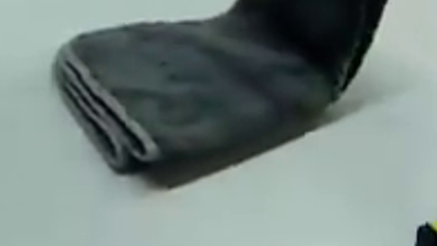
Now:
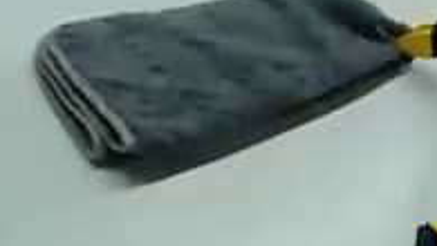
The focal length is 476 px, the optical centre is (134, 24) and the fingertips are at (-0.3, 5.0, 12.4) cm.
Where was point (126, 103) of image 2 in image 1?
[145, 111]
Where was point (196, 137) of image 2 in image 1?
[213, 144]
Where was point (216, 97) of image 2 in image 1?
[232, 104]
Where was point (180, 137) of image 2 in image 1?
[198, 144]
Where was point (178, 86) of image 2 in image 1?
[195, 93]
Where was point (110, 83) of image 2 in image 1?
[130, 92]
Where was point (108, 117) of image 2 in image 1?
[129, 125]
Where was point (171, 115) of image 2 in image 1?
[189, 122]
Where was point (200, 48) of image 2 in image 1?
[216, 55]
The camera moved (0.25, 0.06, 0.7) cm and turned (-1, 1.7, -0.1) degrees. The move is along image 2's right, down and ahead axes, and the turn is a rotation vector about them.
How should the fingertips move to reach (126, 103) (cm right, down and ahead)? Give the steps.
Same point in image 1: (145, 111)
Lens distortion: small
Without the rotation = (145, 111) rotated by (1, -1.7, 0.1) degrees = (131, 102)
Disparity in x = 131 - 126 = 5 px, too small to triangulate
Depth by eye ≈ 30.0 cm
Right of the camera = (x - centre x) × depth / focal length = (126 - 134) × 30.0 / 476 = -0.5 cm
Down from the camera = (y - centre y) × depth / focal length = (103 - 24) × 30.0 / 476 = 5.0 cm
Offset = (right, down, depth) - fingertips = (-0.5, 5.0, 30.0) - (-0.3, 5.0, 12.4) = (-0.2, 0.0, 17.6) cm
Between the fingers? no
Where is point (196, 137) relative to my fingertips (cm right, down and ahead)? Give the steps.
Same point in image 1: (213, 144)
Lens distortion: small
Without the rotation = (213, 144) rotated by (1, -1.7, 0.1) degrees = (198, 135)
Disparity in x = 198 - 196 = 2 px, too small to triangulate
Depth by eye ≈ 28.8 cm
Right of the camera ≈ 3.9 cm
Down from the camera ≈ 7.0 cm
Offset = (right, down, depth) - fingertips = (3.9, 7.0, 28.8) - (-0.3, 5.0, 12.4) = (4.2, 2.0, 16.4) cm
Between the fingers? no
